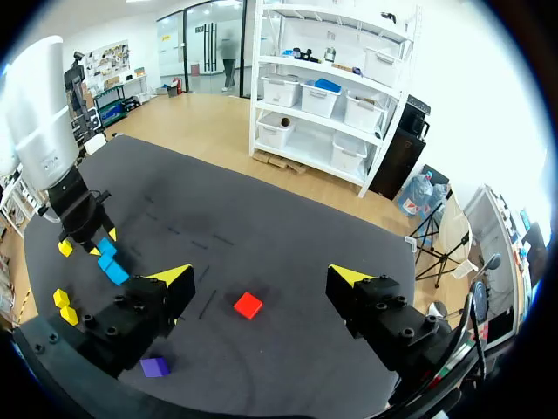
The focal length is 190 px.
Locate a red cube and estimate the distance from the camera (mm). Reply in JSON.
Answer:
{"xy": [248, 304], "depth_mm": 231}

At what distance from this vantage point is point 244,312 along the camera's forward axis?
22.1 cm

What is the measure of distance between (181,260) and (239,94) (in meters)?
3.505

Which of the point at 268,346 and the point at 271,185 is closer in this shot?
the point at 268,346

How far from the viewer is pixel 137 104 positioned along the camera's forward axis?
283.9 cm

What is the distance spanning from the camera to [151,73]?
271.4 centimetres

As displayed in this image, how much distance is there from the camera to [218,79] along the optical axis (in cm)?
293.6

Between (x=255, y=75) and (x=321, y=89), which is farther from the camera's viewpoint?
(x=255, y=75)

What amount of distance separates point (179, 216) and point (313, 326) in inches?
12.96

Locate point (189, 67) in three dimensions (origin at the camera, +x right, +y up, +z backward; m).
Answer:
(-1.624, 2.847, -2.832)

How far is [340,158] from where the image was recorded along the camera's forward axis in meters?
1.418

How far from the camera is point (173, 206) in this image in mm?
375

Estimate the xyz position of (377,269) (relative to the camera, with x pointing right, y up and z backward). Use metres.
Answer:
(0.219, -0.132, -0.304)

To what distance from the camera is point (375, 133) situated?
46.29 inches

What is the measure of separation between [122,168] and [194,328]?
52.5cm

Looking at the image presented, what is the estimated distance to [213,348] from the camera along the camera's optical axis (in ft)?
0.660

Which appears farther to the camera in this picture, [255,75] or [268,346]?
[255,75]

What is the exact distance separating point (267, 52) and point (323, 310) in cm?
201.7
